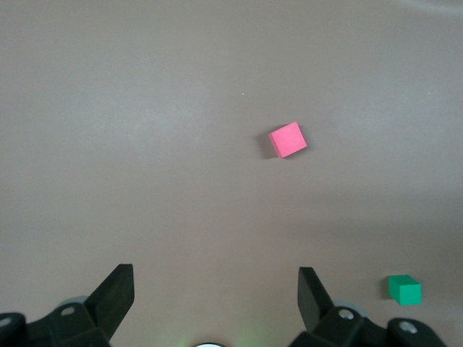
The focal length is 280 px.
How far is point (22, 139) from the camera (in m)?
0.67
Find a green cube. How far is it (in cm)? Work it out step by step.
Location: (404, 288)
Opposite edges: (405, 275), (405, 304)
Size in the image = 304 - 275 = 29 px
Physical size ≈ 7.0 cm
Distance = focal length × physical size / size in the image = 280 × 7.0 / 29 = 67.6 cm
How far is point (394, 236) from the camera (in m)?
0.69
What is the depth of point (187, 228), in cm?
69.0
